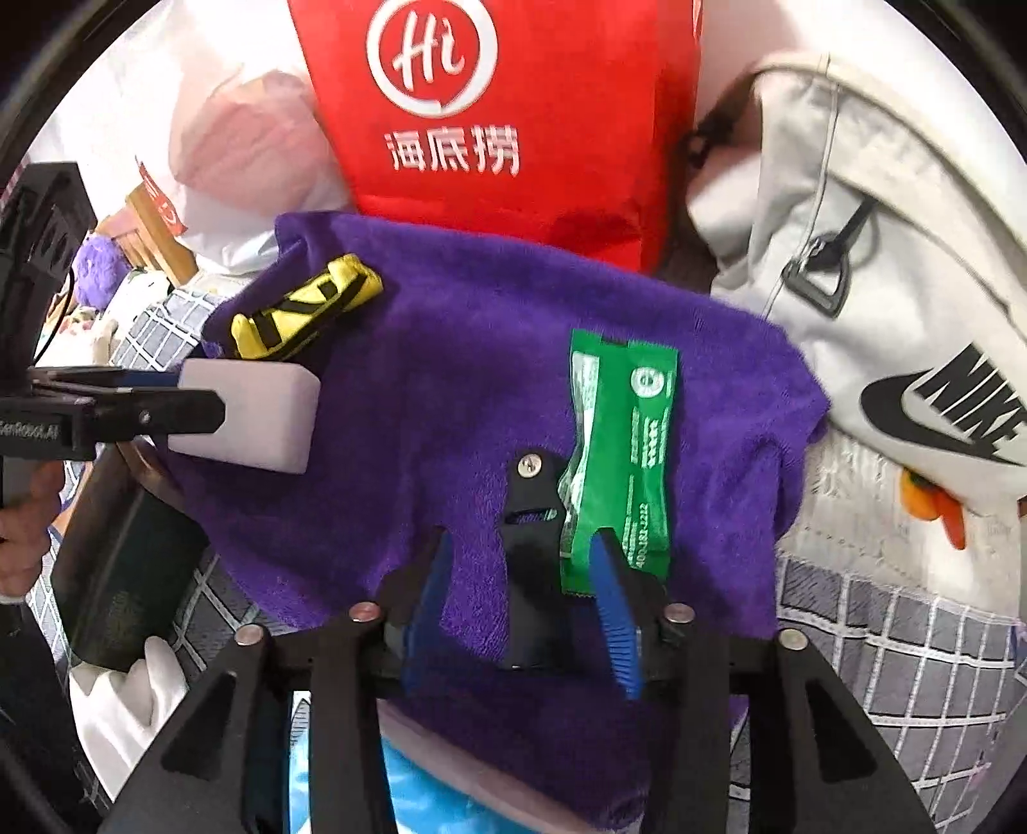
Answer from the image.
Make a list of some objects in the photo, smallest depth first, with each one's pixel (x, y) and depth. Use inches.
green packet: [622, 394], 7.1 in
purple towel: [430, 388], 7.7 in
black strap: [268, 332], 8.0 in
yellow black pouch: [278, 332], 8.1 in
black strap: [287, 305], 8.8 in

